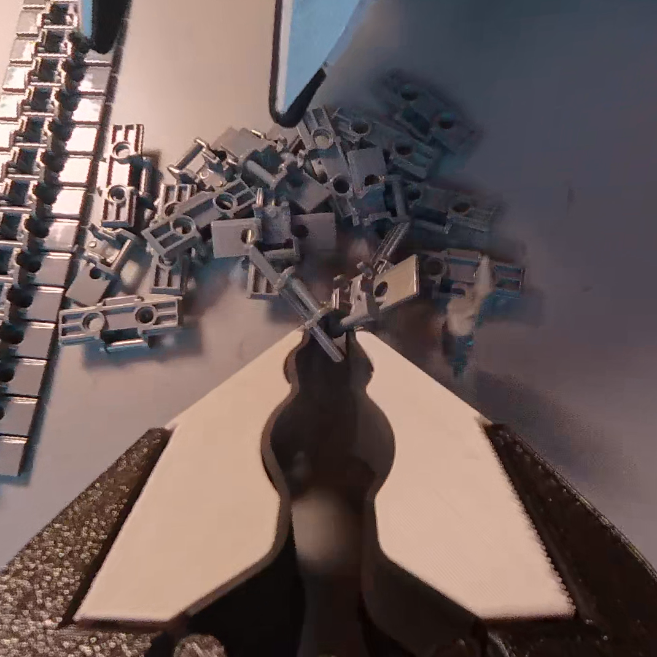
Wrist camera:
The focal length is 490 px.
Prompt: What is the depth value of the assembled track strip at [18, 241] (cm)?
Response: Roughly 16.6 centimeters from the viewpoint.

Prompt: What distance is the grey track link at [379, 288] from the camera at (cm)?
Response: About 13.9 centimeters.

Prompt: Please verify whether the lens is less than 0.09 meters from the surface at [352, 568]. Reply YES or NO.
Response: NO

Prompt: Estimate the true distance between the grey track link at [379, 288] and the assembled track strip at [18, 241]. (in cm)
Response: Straight line: 11.8 centimeters.

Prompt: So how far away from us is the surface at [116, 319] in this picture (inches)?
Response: It's roughly 6.1 inches from the lens.

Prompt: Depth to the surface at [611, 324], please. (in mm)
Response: It's 152 millimeters away.

